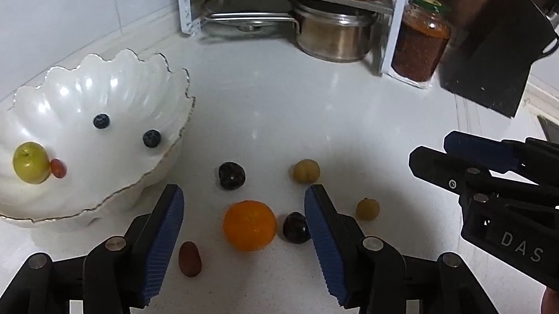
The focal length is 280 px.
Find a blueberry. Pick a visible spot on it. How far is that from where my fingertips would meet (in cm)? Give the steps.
Where the fingertips would meet: pixel (242, 191), depth ≈ 13.1 cm
Blueberry: pixel (233, 178), depth ≈ 26.8 cm
Forward = object depth - fingertip depth = 26.8 - 13.1 = 13.7 cm
Right of the fingertips ≈ -1.0 cm
Down from the fingertips ≈ 2.3 cm
Distance = √(forward² + right² + down²) = √(13.7² + (-1.0)² + 2.3²) = 13.9 cm
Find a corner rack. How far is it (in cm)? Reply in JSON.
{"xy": [390, 9], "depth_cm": 36.1}
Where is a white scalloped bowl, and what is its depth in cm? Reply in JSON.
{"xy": [110, 166], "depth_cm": 29.2}
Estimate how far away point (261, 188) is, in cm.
28.0
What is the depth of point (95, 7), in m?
0.407
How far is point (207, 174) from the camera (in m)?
0.294
